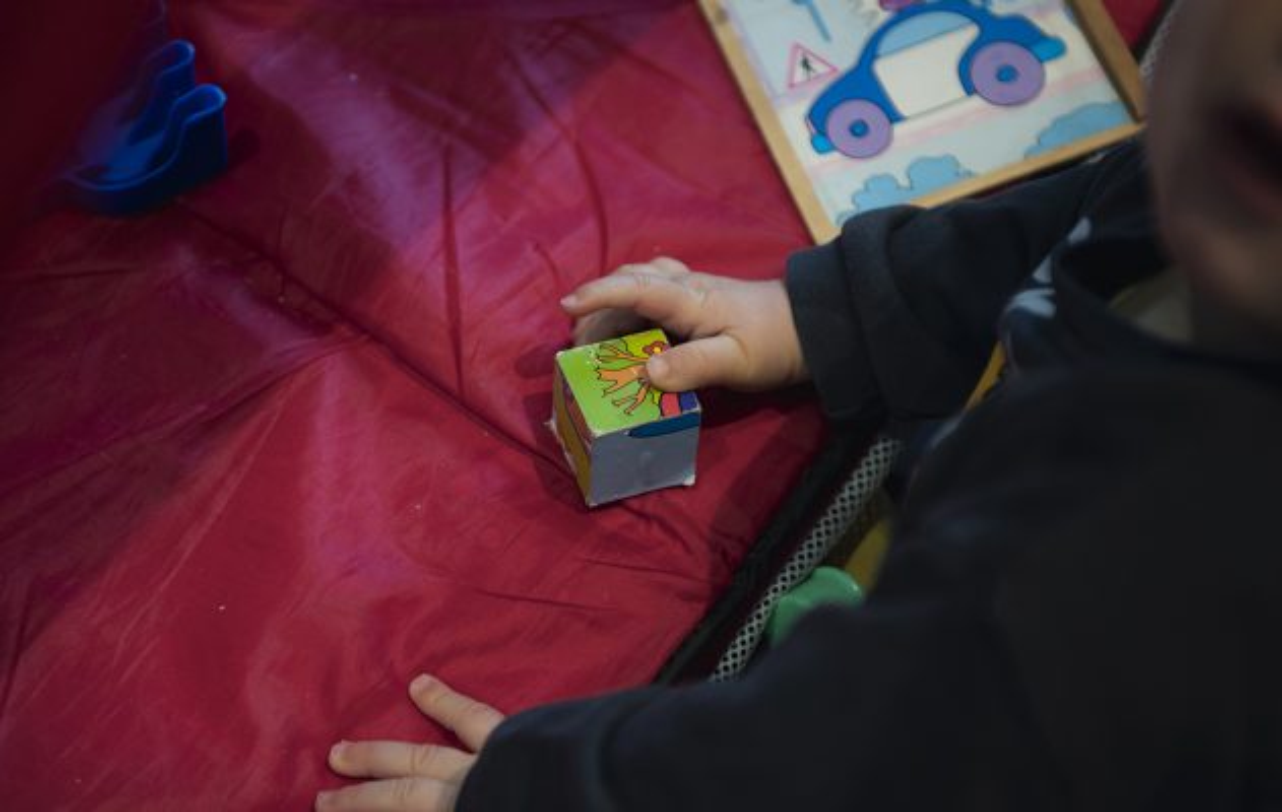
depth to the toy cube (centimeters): 61.3
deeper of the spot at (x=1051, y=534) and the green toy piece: green toy piece
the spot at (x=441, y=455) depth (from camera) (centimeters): 65.2
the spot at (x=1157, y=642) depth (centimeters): 44.8
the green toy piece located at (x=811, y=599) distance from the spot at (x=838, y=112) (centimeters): 19.2
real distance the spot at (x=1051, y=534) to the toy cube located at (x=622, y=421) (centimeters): 19.1
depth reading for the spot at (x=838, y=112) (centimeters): 74.9
